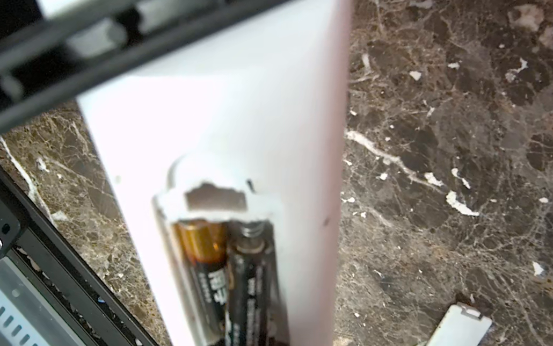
Depth reading at the point at column 226, row 74? Roughly is fine.
Answer:
The camera sees the point at column 226, row 74 at a depth of 0.05 metres.
What distance separates the point at column 458, row 64 from the camera? Roughly is fine.
Answer:
Relative to the camera, the point at column 458, row 64 sits at a depth of 0.21 metres.
What's the 3D distance the point at column 458, row 64 to the point at column 510, row 220? Roughly is fine.
Answer:
A string stretched from the point at column 458, row 64 to the point at column 510, row 220 would measure 0.09 metres.
The point at column 397, row 137 is how far from the camera? Roughly is fine.
Answer:
The distance from the camera to the point at column 397, row 137 comes out to 0.23 metres.
What's the z-distance of the point at column 468, row 72 from the camera? Roughly is fine.
Answer:
The camera depth at the point at column 468, row 72 is 0.21 metres.
I want to know how far the point at column 441, row 202 is from the camera. Roughly is fine.
Answer:
The depth of the point at column 441, row 202 is 0.24 metres.
